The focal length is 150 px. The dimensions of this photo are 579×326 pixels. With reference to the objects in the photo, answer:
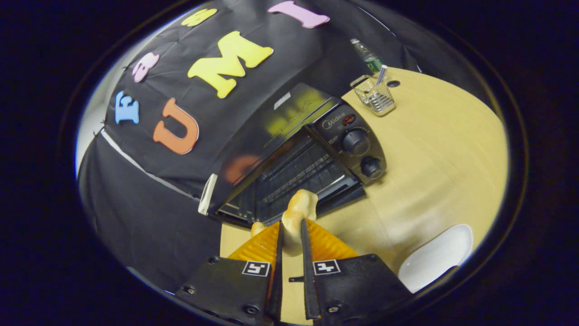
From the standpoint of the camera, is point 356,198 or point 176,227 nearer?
point 356,198

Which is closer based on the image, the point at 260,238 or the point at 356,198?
the point at 260,238

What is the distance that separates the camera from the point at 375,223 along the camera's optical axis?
0.203m

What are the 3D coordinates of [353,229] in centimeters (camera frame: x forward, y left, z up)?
(22.6, -11.8, -13.2)

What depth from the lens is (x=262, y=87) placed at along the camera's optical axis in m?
0.534

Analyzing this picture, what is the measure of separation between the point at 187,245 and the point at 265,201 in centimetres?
85.5

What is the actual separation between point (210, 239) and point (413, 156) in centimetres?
109.9

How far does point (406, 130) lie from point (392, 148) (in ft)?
0.224

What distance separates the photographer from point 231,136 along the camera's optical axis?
653 mm

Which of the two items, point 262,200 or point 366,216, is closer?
point 366,216

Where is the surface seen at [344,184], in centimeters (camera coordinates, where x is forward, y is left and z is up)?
(26.1, -10.4, -4.0)

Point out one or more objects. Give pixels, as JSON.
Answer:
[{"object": "food", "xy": [298, 206]}, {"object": "bottle", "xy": [367, 55]}, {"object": "white plate", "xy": [434, 258]}, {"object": "wire basket", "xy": [373, 96]}, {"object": "open oven", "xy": [289, 174]}]

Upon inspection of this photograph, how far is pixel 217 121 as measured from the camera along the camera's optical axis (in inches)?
23.80

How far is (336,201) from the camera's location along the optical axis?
275 millimetres

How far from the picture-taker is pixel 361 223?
222 mm

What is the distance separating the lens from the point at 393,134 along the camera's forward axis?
0.863ft

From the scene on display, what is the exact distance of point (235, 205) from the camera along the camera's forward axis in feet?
0.951

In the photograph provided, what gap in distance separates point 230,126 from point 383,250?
0.740 m
